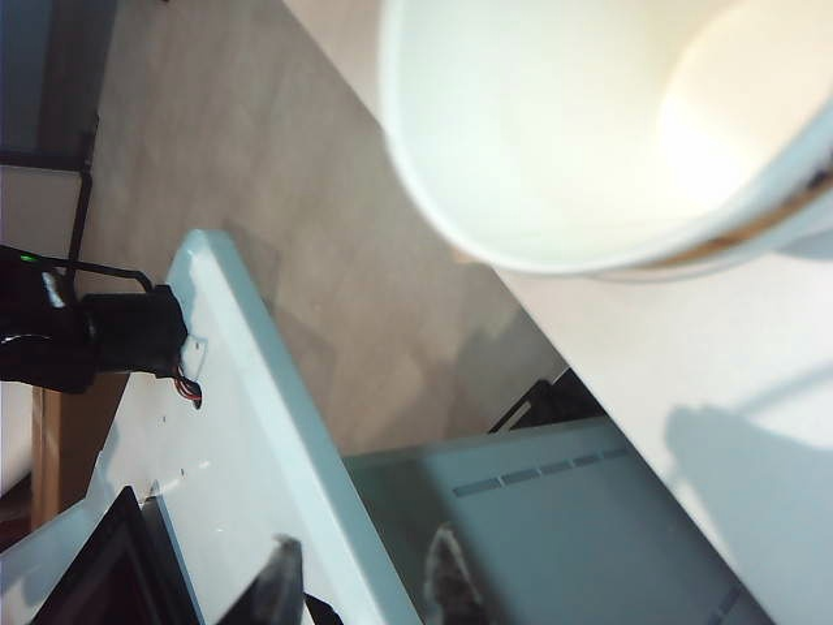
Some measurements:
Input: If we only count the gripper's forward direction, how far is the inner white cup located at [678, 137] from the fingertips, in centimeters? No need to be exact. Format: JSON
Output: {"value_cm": 12}
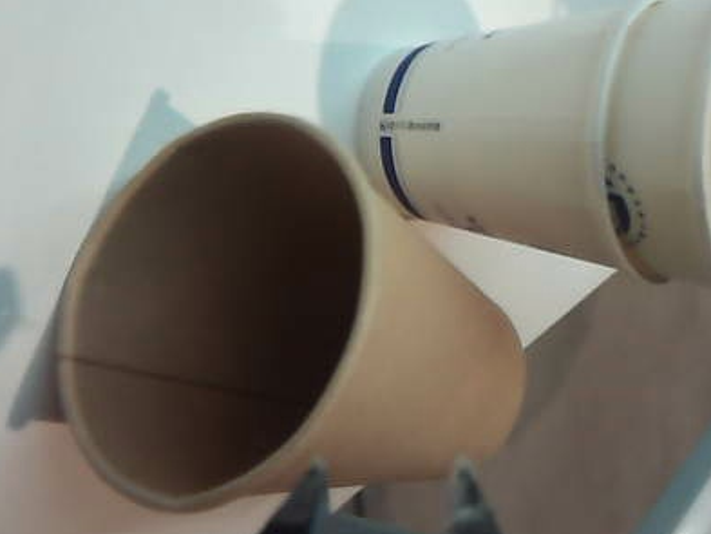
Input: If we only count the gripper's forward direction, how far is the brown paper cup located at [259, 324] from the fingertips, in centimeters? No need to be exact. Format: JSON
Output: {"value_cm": 10}
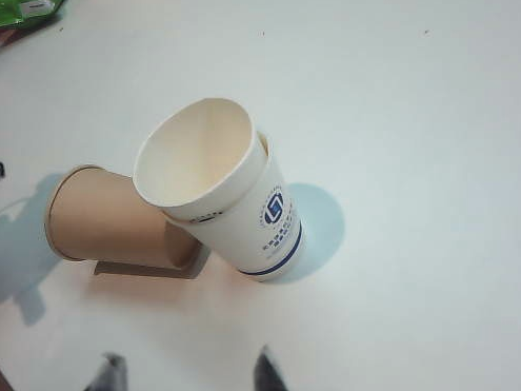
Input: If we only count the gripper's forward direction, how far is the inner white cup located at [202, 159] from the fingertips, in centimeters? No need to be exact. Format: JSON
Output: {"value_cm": 19}
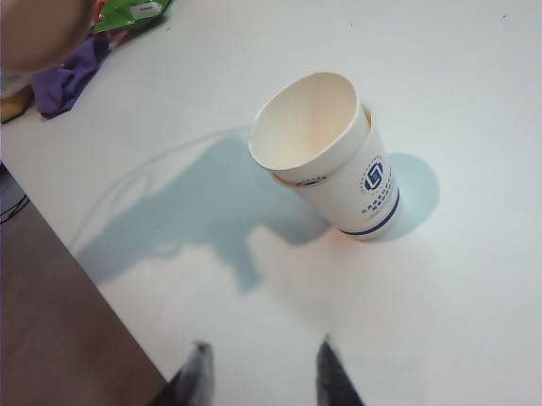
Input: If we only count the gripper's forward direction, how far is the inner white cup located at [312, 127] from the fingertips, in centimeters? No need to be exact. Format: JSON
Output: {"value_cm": 20}
